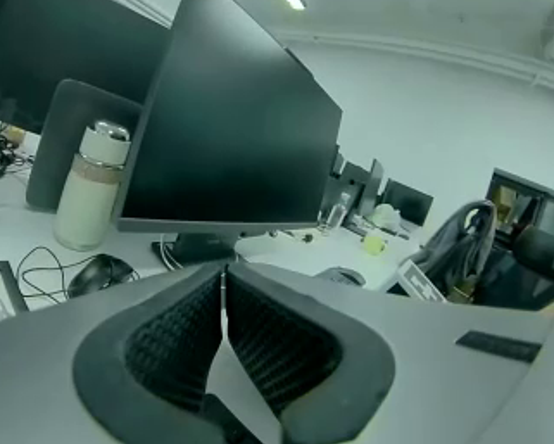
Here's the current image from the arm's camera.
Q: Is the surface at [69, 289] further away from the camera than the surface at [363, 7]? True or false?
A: False
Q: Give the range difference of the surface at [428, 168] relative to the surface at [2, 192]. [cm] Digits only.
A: 273.2
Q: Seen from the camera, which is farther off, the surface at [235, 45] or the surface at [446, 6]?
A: surface at [446, 6]
